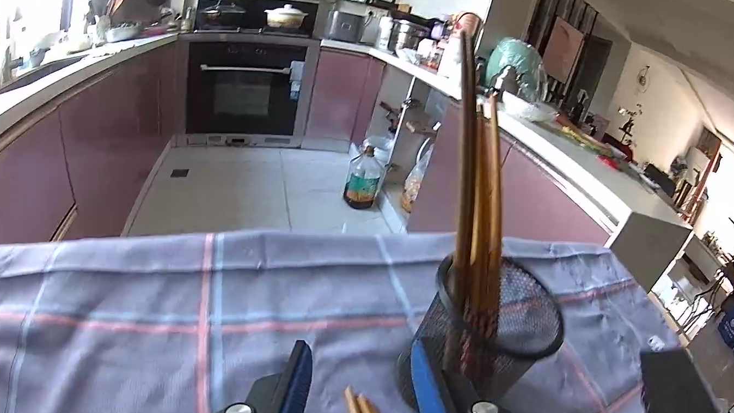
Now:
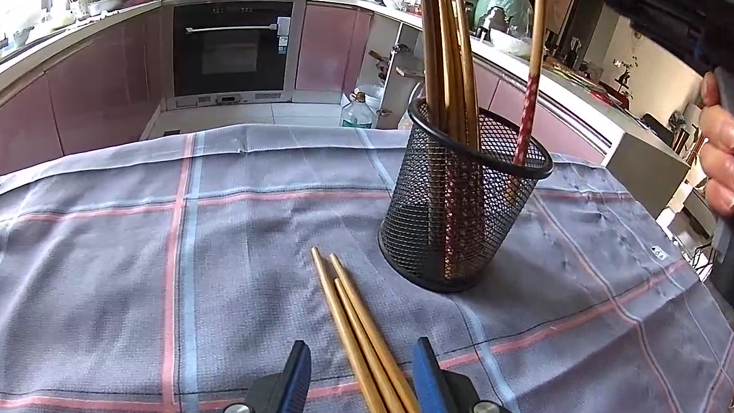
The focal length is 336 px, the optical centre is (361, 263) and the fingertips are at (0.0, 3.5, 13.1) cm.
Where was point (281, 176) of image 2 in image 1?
[301, 300]
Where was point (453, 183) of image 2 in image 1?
[468, 363]
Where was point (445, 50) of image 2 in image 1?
[478, 202]
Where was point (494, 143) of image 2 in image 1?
[512, 289]
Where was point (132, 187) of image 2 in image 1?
[152, 298]
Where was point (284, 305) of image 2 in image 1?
out of view
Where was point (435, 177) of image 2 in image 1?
[453, 344]
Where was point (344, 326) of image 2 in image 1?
out of view
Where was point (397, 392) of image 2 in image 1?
out of view
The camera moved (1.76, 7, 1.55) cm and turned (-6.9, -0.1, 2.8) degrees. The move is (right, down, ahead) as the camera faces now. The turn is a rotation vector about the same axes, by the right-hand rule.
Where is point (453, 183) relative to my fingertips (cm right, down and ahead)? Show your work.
Same point in image 1: (468, 363)
Lens distortion: too large to triangulate
Depth by eye ≈ 16.4 cm
Right of the camera ≈ 4.7 cm
Down from the camera ≈ -4.1 cm
From the fingertips = (right, down, depth) - fingertips = (4.7, -4.1, 16.4) - (0.0, 3.5, 13.1) = (4.7, -7.6, 3.3) cm
Between the fingers? no
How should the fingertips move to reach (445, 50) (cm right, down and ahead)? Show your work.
Same point in image 1: (478, 202)
Lens distortion: too large to triangulate
Depth by eye ≈ 17.8 cm
Right of the camera ≈ 5.4 cm
Down from the camera ≈ -13.5 cm
From the fingertips = (right, down, depth) - fingertips = (5.4, -13.5, 17.8) - (0.0, 3.5, 13.1) = (5.4, -17.0, 4.7) cm
Between the fingers? no
